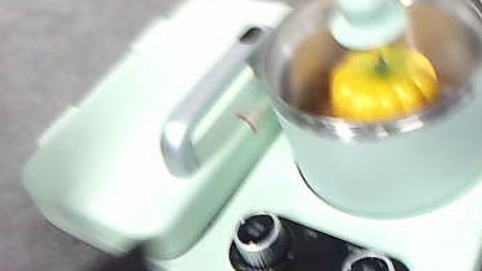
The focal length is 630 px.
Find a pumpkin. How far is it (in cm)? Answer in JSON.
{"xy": [384, 83], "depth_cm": 45.7}
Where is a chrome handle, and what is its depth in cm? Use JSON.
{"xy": [177, 146], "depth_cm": 44.4}
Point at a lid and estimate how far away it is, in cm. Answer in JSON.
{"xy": [418, 20], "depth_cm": 46.4}
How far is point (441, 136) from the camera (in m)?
0.387
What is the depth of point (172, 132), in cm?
44.4
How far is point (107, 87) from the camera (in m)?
0.558
